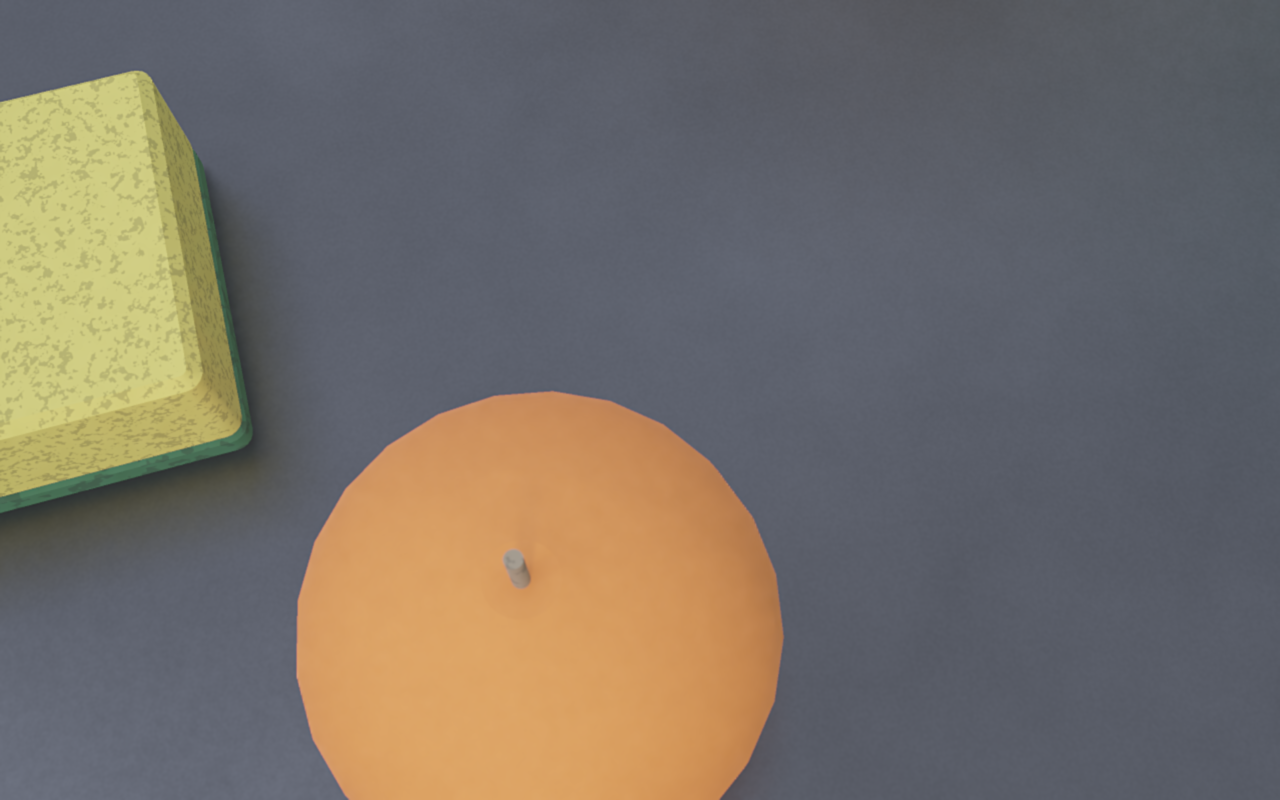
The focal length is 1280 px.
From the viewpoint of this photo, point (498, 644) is 6.3 inches away.
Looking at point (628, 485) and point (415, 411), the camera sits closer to point (628, 485).
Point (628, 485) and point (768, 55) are 5.2 inches apart.
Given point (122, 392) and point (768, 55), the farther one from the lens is point (768, 55).
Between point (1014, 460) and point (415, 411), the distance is 4.4 inches.
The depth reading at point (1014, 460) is 9.3 inches.
